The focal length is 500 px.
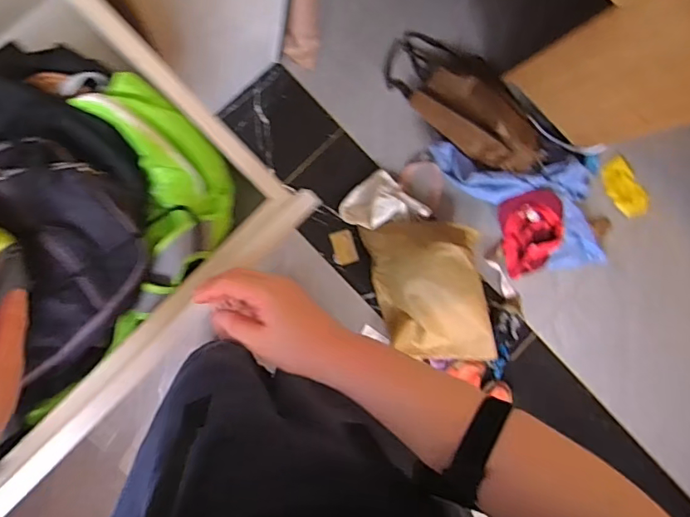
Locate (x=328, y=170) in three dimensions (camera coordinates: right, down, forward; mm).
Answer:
(-49, -251, 1386)

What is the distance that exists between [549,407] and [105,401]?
1373 millimetres

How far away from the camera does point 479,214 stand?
4.949 ft

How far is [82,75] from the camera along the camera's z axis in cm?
55.2

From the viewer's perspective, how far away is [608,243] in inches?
62.57

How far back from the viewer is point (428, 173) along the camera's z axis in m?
1.425

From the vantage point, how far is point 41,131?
546 mm

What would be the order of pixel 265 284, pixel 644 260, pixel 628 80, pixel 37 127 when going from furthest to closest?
1. pixel 644 260
2. pixel 628 80
3. pixel 37 127
4. pixel 265 284

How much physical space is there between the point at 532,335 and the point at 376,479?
47.50 inches

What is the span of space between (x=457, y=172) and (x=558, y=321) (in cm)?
57.7

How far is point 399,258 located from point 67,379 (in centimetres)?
93.8

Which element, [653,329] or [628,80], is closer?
[628,80]

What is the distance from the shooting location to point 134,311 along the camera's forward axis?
1.924 feet

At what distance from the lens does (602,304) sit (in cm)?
157.8

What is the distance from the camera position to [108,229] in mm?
584

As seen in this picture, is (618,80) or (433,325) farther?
(433,325)

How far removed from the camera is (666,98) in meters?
1.107

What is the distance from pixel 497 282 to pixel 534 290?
14.1 cm

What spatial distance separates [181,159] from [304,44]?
836 mm

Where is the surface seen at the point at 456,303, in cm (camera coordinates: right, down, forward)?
(29.1, 11.0, 137.9)

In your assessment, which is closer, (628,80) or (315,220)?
(628,80)

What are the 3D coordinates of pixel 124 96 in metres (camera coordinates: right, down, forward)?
(-0.255, -0.188, 0.550)

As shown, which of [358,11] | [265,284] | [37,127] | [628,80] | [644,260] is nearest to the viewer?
[265,284]
